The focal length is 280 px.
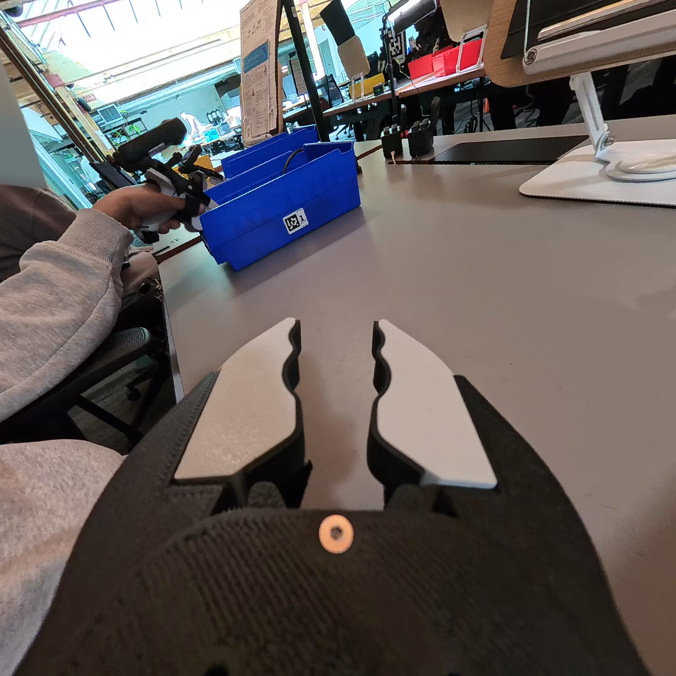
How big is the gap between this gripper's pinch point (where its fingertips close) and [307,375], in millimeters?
124

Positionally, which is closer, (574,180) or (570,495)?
(570,495)

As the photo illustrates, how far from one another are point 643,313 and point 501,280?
10.0 centimetres

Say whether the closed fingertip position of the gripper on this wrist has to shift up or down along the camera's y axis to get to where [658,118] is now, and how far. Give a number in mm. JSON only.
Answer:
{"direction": "up", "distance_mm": 314}

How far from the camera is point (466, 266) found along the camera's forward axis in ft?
1.001

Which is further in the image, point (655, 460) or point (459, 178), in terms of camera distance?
point (459, 178)

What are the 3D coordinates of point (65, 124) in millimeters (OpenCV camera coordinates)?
(-3946, -3090, 4105)

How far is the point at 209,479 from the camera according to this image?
0.206ft

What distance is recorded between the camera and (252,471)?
0.065 meters

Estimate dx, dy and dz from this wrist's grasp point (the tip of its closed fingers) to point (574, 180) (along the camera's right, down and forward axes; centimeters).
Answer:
(29.8, -19.1, 21.1)

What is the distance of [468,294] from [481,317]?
37mm

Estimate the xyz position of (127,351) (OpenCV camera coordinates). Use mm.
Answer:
(-260, 16, 350)

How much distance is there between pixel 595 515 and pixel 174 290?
23.42 inches

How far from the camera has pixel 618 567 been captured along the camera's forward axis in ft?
0.397

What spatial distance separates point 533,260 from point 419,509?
304 millimetres

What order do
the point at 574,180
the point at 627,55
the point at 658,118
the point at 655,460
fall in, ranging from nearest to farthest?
the point at 655,460, the point at 627,55, the point at 574,180, the point at 658,118

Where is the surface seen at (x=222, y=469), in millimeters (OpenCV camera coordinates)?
(-26, 30, 65)

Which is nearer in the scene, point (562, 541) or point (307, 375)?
point (562, 541)

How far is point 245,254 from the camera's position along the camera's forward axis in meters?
0.476

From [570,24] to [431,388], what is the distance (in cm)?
38.8

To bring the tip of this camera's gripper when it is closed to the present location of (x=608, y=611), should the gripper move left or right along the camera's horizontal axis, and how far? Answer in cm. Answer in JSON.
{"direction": "right", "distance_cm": 4.4}

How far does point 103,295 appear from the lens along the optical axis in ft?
1.242

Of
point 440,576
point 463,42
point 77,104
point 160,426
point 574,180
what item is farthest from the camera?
point 77,104

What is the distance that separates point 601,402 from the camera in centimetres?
16.9

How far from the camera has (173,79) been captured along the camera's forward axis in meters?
4.930

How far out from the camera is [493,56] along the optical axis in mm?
320
